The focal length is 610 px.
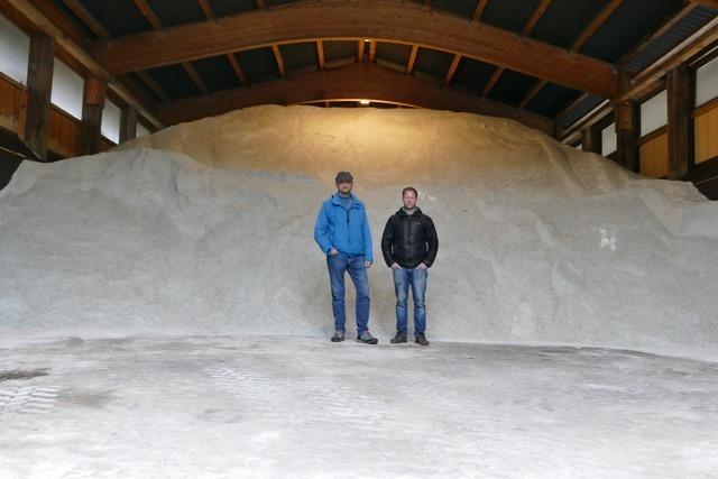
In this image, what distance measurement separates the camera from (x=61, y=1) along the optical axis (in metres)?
10.5

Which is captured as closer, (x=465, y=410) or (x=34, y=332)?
(x=465, y=410)

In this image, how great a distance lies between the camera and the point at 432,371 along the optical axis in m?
3.54

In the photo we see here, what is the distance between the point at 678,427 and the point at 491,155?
929cm

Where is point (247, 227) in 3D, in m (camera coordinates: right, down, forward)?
(-1.49, -0.17, 8.17)

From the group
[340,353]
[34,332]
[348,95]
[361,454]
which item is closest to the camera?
[361,454]

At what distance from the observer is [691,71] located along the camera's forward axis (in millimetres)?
10586

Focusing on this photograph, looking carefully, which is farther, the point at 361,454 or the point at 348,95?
the point at 348,95

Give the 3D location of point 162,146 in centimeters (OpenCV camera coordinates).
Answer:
(-353, -167, 1096)

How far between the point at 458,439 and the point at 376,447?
303 mm

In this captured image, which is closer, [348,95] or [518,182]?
[518,182]

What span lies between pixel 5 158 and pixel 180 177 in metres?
2.49

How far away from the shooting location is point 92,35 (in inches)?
465

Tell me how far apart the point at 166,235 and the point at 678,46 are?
888 centimetres

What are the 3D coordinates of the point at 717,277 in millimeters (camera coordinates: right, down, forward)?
(3911, 416, 6664)

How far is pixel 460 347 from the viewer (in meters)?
5.04

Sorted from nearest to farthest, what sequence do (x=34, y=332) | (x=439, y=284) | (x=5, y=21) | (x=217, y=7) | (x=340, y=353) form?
1. (x=340, y=353)
2. (x=34, y=332)
3. (x=439, y=284)
4. (x=5, y=21)
5. (x=217, y=7)

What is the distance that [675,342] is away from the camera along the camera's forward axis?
18.6ft

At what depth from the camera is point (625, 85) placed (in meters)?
12.0

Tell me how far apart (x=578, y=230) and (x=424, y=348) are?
4001 millimetres

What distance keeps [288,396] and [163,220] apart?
241 inches

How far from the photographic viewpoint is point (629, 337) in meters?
5.78

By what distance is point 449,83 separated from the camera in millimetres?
15570
